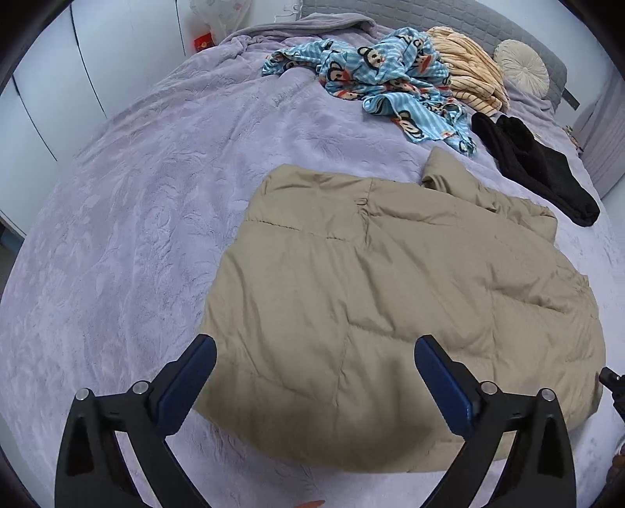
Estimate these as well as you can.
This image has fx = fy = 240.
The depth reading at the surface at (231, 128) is 12.6 inches.
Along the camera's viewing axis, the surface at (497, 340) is 5.6 inches out.
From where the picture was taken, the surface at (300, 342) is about 6.2 inches away.
